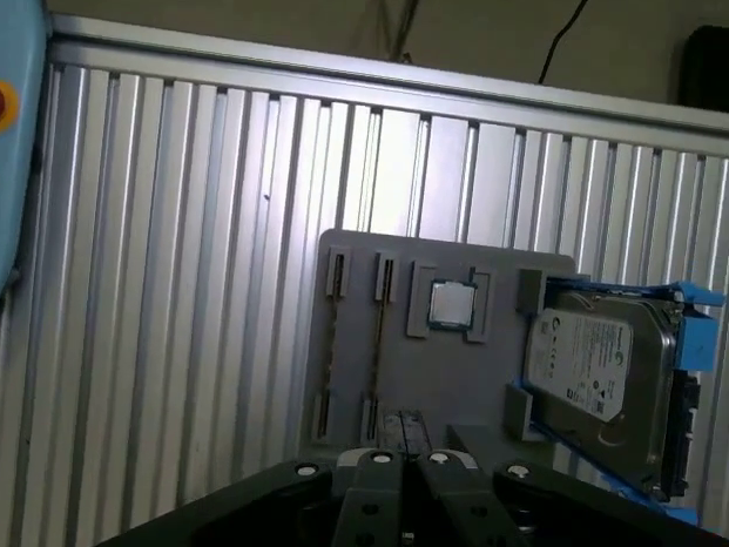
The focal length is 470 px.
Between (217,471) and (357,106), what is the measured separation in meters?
0.305

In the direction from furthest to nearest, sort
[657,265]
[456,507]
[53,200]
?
[657,265], [53,200], [456,507]

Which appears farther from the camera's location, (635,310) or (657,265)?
(657,265)

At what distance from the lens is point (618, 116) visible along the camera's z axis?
0.377 metres

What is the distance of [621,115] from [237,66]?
0.308 metres

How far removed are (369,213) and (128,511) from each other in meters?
0.299

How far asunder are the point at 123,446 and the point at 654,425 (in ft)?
1.176

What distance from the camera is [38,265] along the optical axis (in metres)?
0.347

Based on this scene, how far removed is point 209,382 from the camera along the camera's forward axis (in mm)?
358

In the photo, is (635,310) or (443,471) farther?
(635,310)

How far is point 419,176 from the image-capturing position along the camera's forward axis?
1.208 feet

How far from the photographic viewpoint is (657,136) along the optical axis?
0.381m

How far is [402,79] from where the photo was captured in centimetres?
36.1

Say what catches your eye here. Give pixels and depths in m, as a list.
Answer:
- blue caddy [696, 343]: 0.219 m
- grey fixture tray [431, 382]: 0.362 m
- silver hard drive [594, 362]: 0.278 m
- square processor chip [450, 304]: 0.350 m
- light-blue teach pendant [7, 146]: 0.308 m

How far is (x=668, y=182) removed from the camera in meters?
0.383

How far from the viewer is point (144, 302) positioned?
0.354 m

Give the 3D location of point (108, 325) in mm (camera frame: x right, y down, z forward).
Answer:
(-195, 40, 351)

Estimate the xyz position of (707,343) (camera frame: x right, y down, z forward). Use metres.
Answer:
(0.165, 0.034, 0.220)
